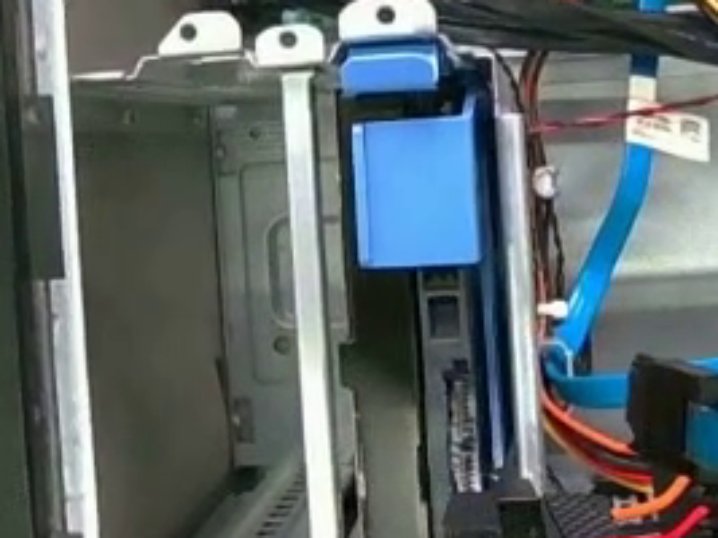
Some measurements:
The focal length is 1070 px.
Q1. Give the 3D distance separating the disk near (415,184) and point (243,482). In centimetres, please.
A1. 19.3

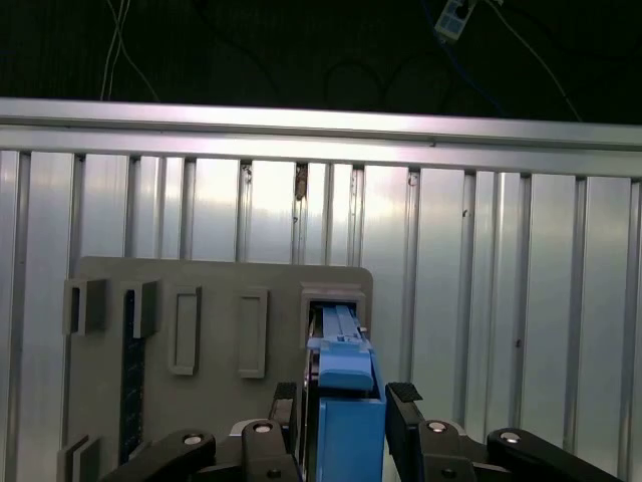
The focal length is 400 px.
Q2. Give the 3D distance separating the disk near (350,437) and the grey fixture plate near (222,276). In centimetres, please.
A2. 17.4

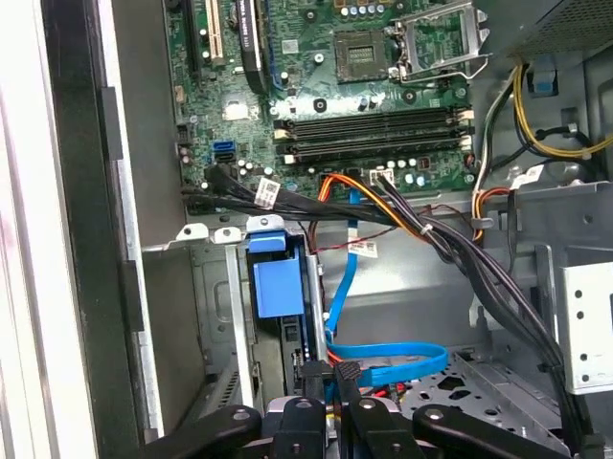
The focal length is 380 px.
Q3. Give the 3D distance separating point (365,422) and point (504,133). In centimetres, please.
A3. 30.2

